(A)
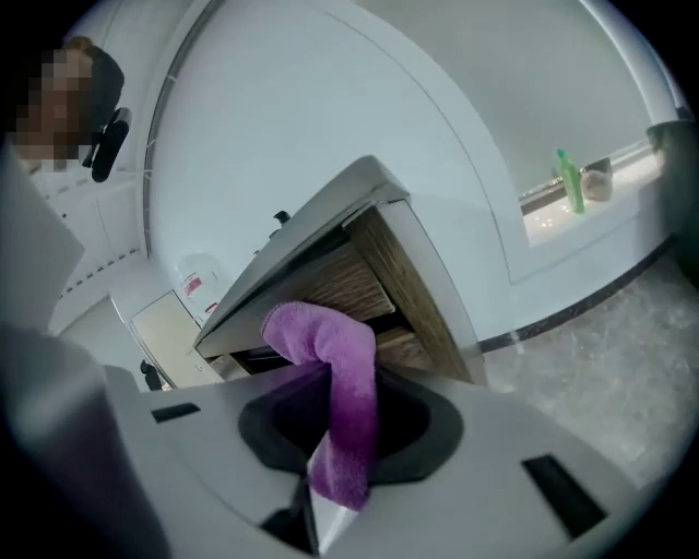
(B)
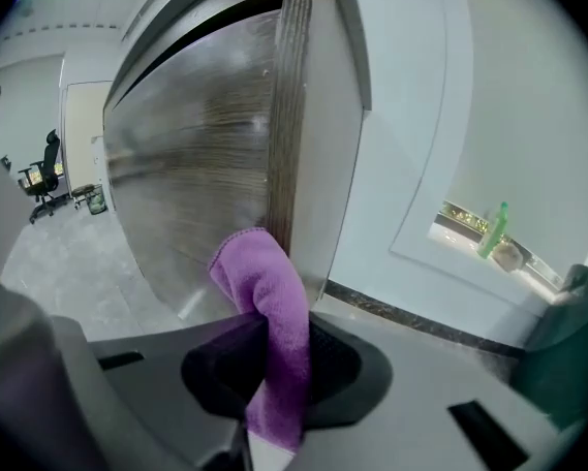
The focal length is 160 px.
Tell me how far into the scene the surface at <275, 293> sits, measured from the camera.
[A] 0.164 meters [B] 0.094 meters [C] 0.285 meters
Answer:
[B] 0.094 meters
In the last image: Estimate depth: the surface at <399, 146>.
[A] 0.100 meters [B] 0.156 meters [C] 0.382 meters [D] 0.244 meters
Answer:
[C] 0.382 meters
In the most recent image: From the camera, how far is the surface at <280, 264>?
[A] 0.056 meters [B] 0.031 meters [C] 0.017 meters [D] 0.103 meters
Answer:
[D] 0.103 meters
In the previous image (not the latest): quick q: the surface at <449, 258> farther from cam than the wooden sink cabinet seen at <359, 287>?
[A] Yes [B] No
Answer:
[A] Yes
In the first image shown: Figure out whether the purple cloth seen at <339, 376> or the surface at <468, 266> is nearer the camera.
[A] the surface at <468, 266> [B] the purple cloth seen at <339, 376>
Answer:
[B] the purple cloth seen at <339, 376>
